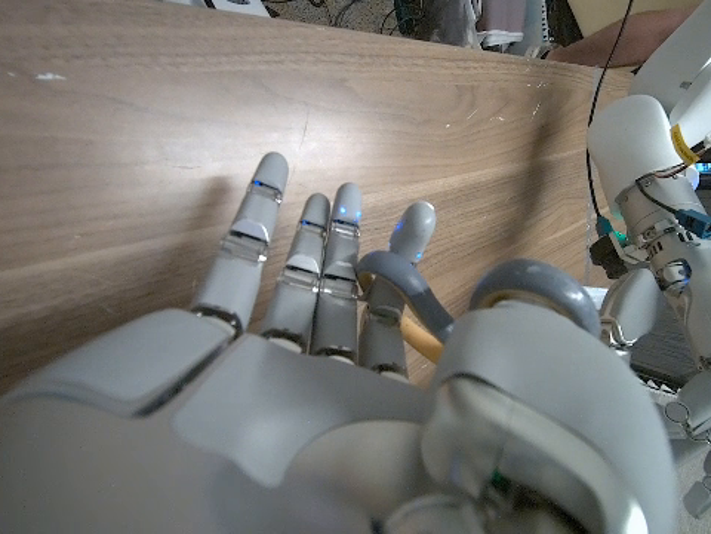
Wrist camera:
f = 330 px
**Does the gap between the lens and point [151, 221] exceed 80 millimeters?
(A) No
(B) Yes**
B

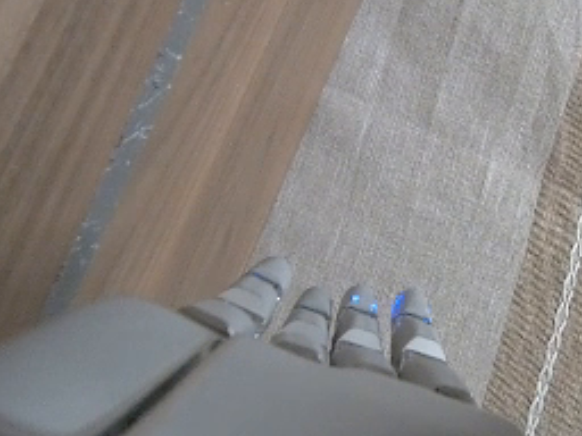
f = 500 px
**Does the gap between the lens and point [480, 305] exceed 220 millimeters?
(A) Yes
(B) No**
A

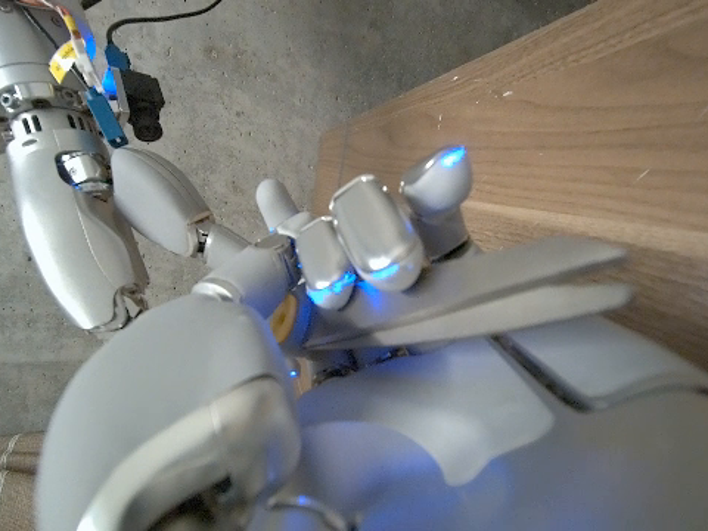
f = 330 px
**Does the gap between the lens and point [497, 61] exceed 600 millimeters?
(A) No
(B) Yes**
A

